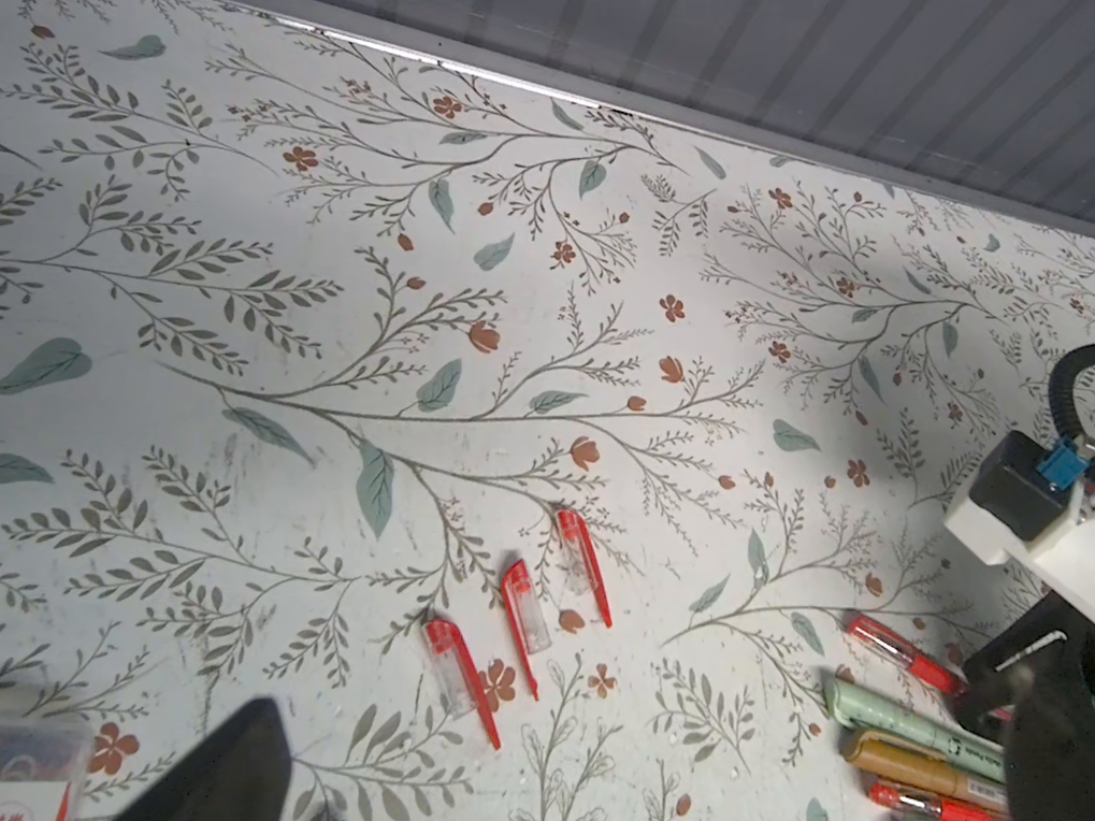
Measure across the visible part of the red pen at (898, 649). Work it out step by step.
Real span ≈ 6.8 cm
Opposite edges: (852, 620), (962, 691)
Span in the image = √((962 - 852)² + (691 - 620)²) = 131 px
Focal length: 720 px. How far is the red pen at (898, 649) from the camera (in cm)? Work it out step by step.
Distance = focal length · real span / span in the image = 720 · 6.8 / 131 = 37.4 cm
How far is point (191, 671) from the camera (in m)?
0.251
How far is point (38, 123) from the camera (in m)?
0.321
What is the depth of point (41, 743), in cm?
20.8
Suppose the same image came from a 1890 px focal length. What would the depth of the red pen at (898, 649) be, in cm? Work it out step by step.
Distance = focal length · real span / span in the image = 1890 · 6.8 / 131 = 98.1 cm
